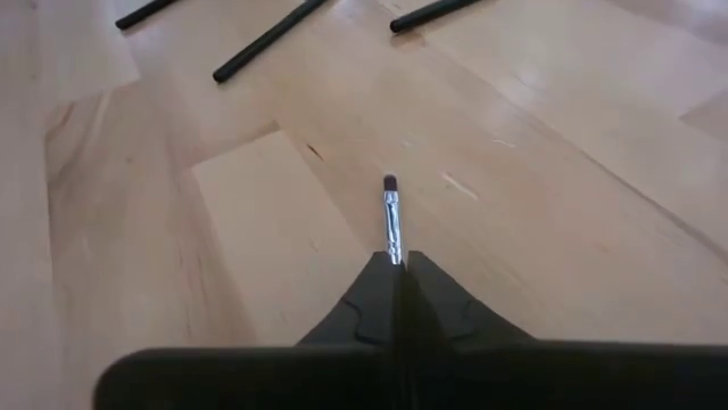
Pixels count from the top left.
| the spot at pixel <352, 268> depth value | 0.10 meters. |
| measured depth of the spot at pixel <639, 334> | 0.09 meters. |
| d(the spot at pixel <199, 251>, the thin brush at pixel <391, 216>) | 0.06 meters. |
| direct distance the spot at pixel <654, 78>–the spot at pixel <705, 40> | 0.04 meters. |
| camera range to the thin brush at pixel <391, 216> | 0.11 meters. |
| depth at the spot at pixel <705, 40> | 0.16 meters. |
| z offset the spot at pixel <34, 149> from the spot at pixel <431, 339> | 0.06 meters. |
| point-to-point distance the spot at pixel <639, 334>–the spot at pixel <352, 268> | 0.07 meters. |
